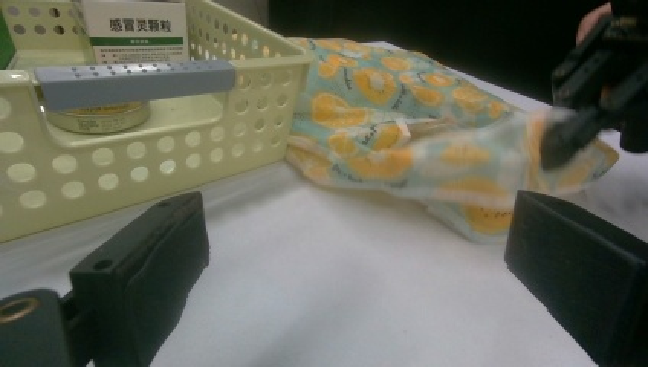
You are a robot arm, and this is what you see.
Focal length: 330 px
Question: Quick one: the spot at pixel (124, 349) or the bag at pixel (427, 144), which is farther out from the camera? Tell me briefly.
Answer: That's the bag at pixel (427, 144).

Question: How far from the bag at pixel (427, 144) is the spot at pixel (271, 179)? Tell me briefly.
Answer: Around 0.108 m, point to point.

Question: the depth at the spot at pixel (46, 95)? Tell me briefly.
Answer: I'd say 0.120 m.

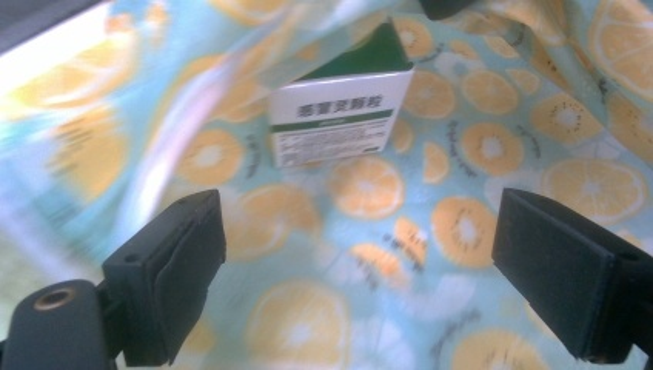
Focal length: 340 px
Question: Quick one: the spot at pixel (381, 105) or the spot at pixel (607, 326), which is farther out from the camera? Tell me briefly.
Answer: That's the spot at pixel (381, 105).

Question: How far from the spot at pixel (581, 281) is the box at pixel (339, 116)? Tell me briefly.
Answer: Around 0.142 m, point to point.

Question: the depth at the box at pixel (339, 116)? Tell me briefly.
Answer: I'd say 0.187 m.

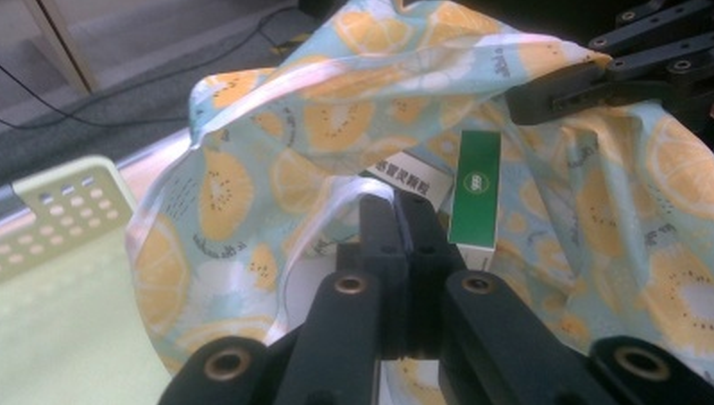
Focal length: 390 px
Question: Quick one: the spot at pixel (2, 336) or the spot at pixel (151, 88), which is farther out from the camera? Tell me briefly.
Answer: That's the spot at pixel (151, 88).

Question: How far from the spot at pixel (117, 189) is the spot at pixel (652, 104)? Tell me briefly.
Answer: Around 0.371 m, point to point.

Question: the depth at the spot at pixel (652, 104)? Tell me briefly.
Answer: I'd say 0.170 m.

